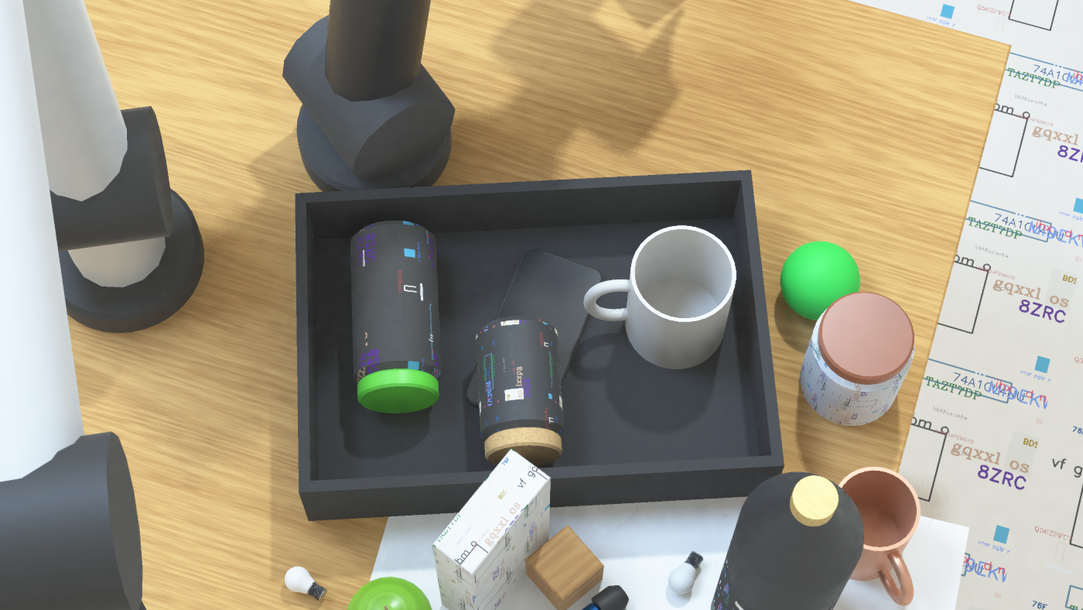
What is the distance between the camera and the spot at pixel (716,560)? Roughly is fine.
163 cm.
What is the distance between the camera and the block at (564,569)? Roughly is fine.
158 cm.
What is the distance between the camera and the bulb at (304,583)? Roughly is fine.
160 cm.
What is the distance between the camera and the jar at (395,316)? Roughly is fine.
163 cm.
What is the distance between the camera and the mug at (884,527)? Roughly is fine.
163 cm.
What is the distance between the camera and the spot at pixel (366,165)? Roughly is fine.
167 cm.
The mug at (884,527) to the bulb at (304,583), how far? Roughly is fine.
47 cm.
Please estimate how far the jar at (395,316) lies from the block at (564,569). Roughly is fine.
24 cm.
